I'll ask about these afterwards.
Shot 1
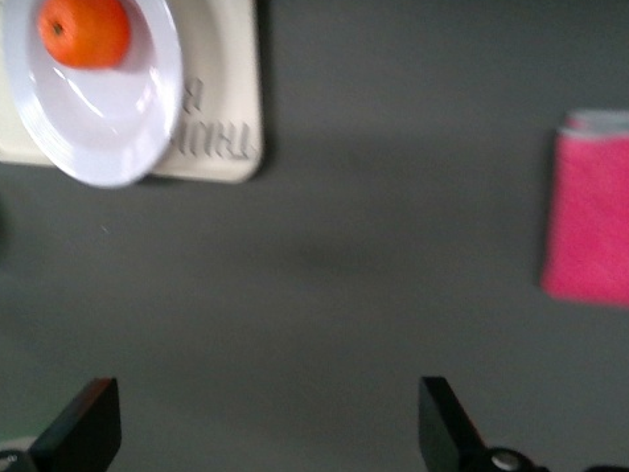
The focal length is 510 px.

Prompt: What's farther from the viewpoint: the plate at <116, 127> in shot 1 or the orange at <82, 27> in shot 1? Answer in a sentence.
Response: I'd go with the plate.

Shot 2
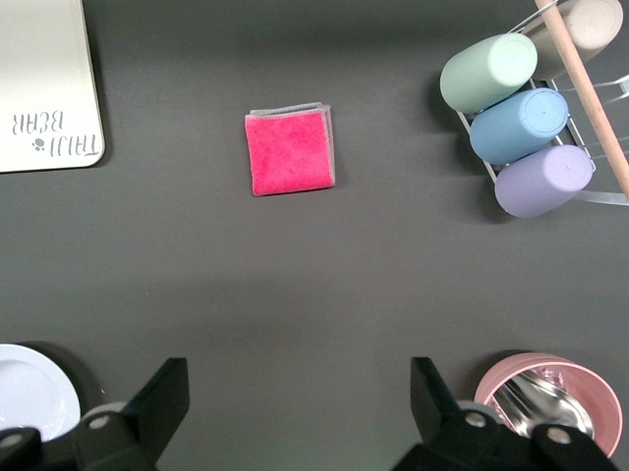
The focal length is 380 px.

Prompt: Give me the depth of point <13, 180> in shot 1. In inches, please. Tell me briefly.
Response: Looks like 23.1 inches.

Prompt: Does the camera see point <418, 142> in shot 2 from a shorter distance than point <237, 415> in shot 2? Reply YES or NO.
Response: YES

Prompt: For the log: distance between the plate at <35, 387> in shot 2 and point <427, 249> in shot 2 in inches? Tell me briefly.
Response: Straight line: 27.7 inches.

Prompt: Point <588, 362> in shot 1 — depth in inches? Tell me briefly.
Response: Looks like 14.7 inches.

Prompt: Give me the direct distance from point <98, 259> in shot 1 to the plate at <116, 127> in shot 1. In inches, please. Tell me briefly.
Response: Straight line: 6.4 inches.

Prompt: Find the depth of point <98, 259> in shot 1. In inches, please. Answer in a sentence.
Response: Its depth is about 22.2 inches.

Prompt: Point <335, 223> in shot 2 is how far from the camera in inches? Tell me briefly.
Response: 22.9 inches, roughly.

